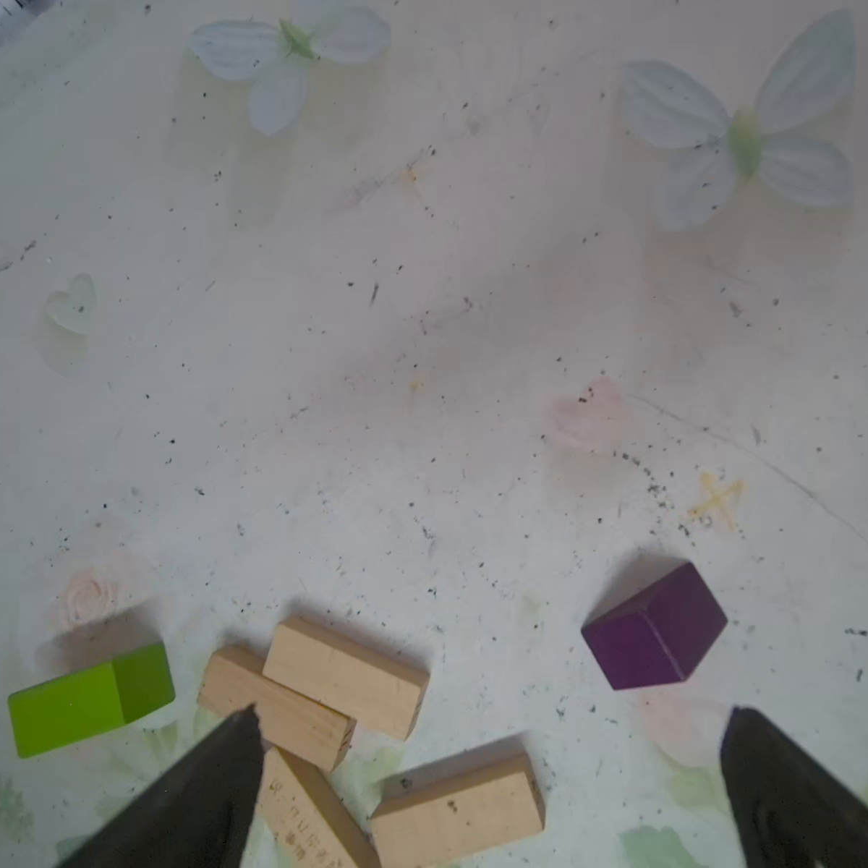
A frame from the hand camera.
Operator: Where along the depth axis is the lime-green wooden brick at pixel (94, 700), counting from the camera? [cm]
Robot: 22.5
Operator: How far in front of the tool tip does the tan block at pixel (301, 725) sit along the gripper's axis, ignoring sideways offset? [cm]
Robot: 9.0
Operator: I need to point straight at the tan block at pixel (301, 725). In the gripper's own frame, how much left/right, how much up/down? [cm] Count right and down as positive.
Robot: [-8.8, 11.8]
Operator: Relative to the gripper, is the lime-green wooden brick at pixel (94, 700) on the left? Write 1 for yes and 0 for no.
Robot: 1
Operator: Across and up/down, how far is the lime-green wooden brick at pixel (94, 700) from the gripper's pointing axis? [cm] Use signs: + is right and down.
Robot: [-18.3, 10.7]
